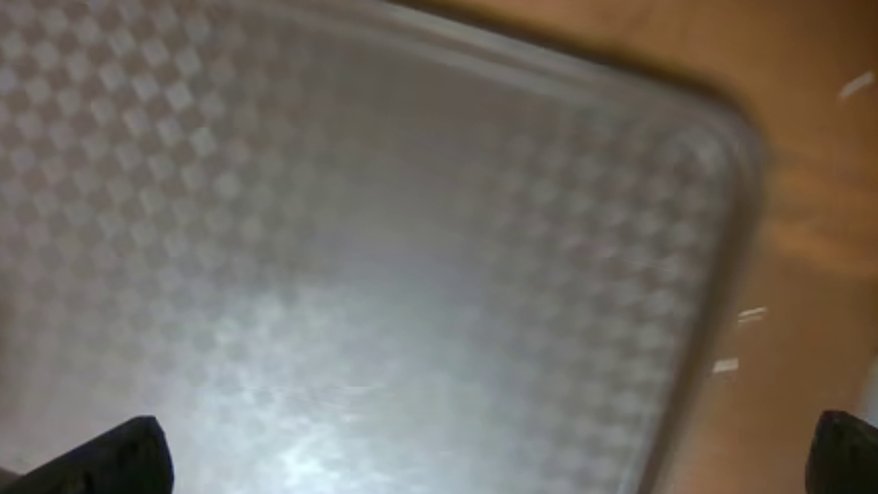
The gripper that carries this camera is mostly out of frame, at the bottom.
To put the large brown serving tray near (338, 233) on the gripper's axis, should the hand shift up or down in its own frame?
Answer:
down
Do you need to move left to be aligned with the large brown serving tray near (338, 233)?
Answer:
Yes.
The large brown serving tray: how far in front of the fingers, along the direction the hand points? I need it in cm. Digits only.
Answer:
22.6
